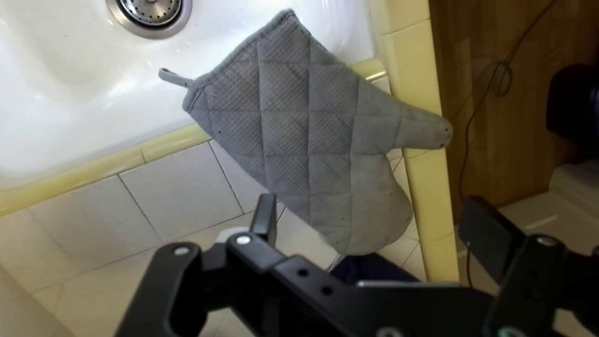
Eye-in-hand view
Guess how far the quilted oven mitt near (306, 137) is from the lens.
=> Roughly 361 mm
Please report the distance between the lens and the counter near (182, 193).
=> Roughly 408 mm
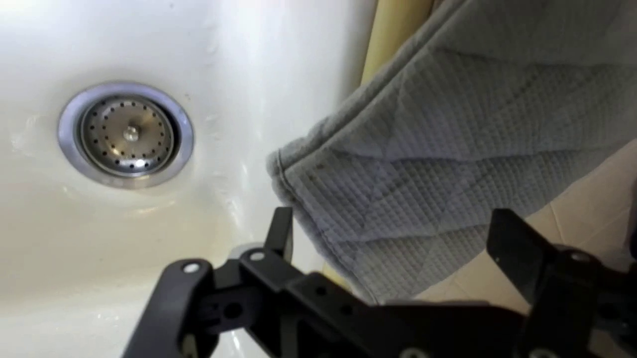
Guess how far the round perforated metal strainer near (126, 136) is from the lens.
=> Roughly 357 mm
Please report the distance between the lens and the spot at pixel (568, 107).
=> Roughly 186 mm
